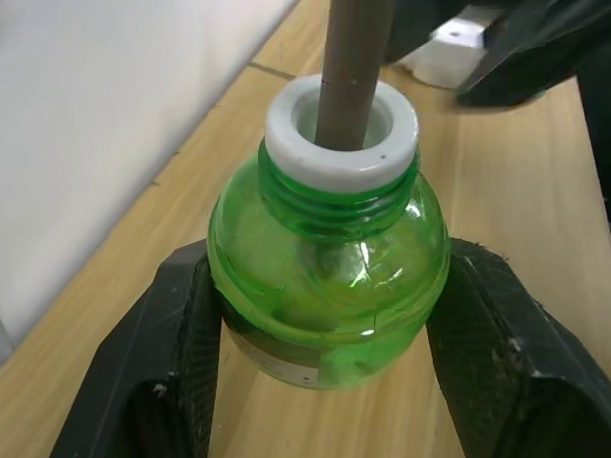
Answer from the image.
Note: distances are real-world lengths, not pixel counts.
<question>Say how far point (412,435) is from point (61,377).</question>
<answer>Straight line: 15.9 cm.</answer>
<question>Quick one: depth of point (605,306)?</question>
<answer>That's 25.0 cm.</answer>
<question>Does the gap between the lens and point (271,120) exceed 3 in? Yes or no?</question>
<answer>No</answer>
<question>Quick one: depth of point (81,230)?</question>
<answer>28.8 cm from the camera.</answer>
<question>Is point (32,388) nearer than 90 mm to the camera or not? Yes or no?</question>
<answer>No</answer>
